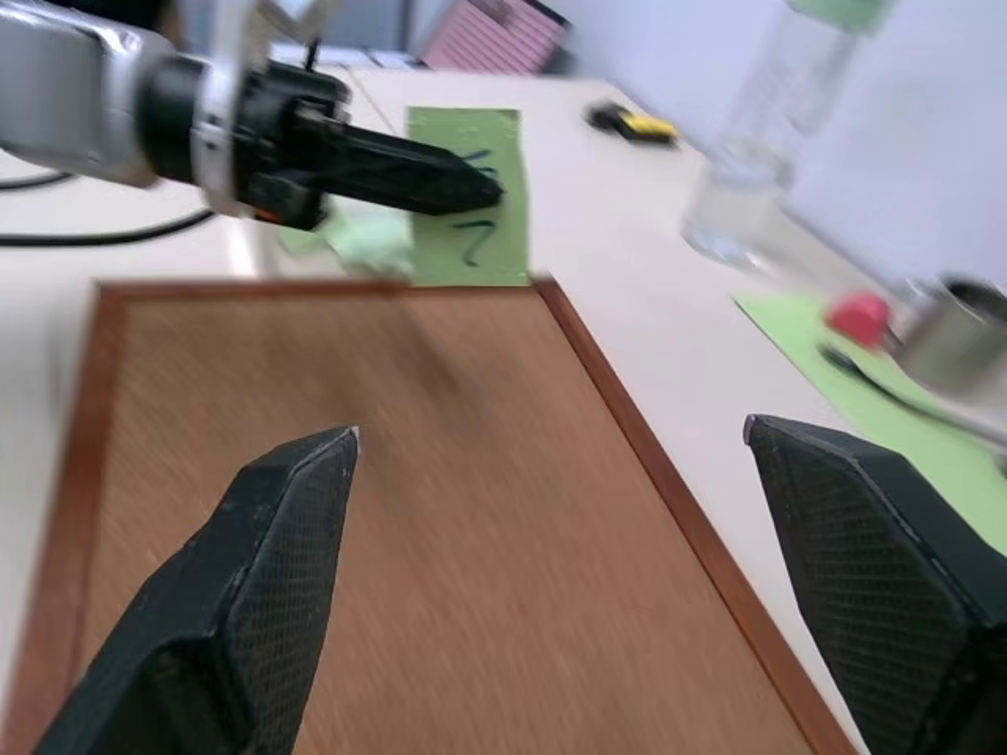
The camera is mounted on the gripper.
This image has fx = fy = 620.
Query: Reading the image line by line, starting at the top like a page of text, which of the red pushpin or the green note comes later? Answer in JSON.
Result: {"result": "the green note"}
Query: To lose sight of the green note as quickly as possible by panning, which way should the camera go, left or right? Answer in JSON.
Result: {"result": "left"}
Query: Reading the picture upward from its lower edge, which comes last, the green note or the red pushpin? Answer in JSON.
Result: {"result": "the red pushpin"}
